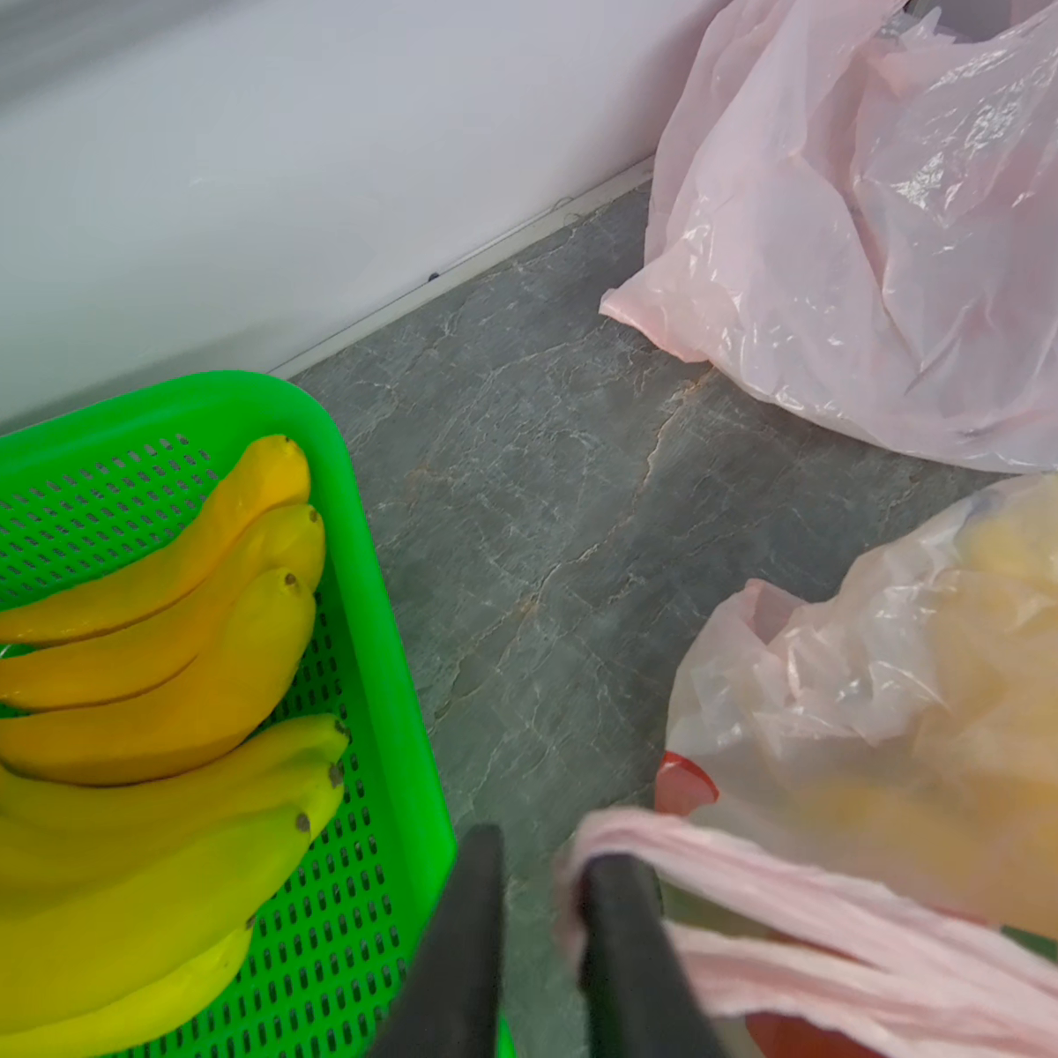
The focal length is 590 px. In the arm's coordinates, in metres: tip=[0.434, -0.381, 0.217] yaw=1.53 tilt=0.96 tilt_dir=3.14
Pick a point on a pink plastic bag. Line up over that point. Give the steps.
Pink plastic bag: pixel (939, 222)
Spot straight below the gripper: (527, 857)
Offset right in the image ~ 0.232 m
Offset up in the image ~ 0.305 m
Image right, in the arm's axes = (cos(yaw), sin(yaw)) = (cos(1.53), sin(1.53)) = (0.041, 0.999)
Image up, in the arm's axes = (-sin(yaw), cos(yaw)) = (-0.999, 0.041)
Move = offset right * image right + offset up * image up = 0.232 * (0.041, 0.999) + 0.305 * (-0.999, 0.041) = (-0.295, 0.244) m
Goal = tip + move = (0.434, -0.381) + (-0.295, 0.244) = (0.139, -0.137) m
Length of the move = sqrt((-0.295)**2 + 0.244**2) = 0.383 m
Lined up before moving (within 0.02 m)? 0.383 >= 0.02, so no
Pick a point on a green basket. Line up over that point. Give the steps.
Green basket: pixel (22, 516)
Spot straight below the gripper: (527, 857)
Offset right in the image ~ -0.234 m
Offset up in the image ~ 0.128 m
Image right, in the arm's axes = (cos(yaw), sin(yaw)) = (cos(1.53), sin(1.53)) = (0.041, 0.999)
Image up, in the arm's axes = (-sin(yaw), cos(yaw)) = (-0.999, 0.041)
Move = offset right * image right + offset up * image up = -0.234 * (0.041, 0.999) + 0.128 * (-0.999, 0.041) = (-0.137, -0.229) m
Goal = tip + move = (0.434, -0.381) + (-0.137, -0.229) = (0.297, -0.610) m
Length of the move = sqrt((-0.137)**2 + (-0.229)**2) = 0.267 m
Lined up before moving (within 0.02 m)? 0.267 >= 0.02, so no
